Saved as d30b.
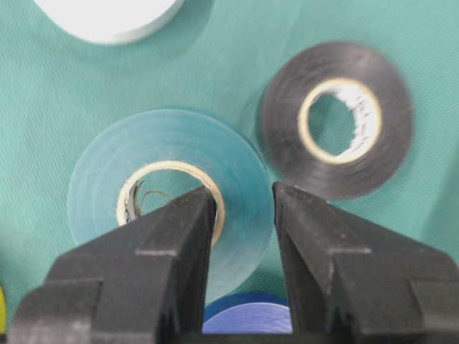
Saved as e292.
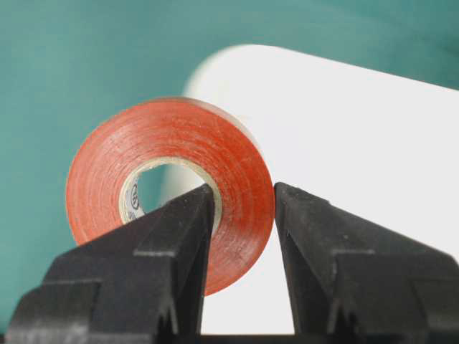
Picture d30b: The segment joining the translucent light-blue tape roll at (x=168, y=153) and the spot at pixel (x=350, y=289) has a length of 0.09 m.
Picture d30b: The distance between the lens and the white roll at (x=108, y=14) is 0.20 m.
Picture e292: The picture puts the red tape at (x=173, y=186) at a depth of 0.25 m.
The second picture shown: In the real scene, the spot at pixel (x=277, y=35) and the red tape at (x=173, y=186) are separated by 0.11 m, point to point.
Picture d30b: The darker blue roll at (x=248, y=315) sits 0.21 m from the camera.
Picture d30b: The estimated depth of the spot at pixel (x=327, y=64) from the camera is 0.21 m.
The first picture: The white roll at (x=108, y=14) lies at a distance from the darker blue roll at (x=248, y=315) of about 0.14 m.
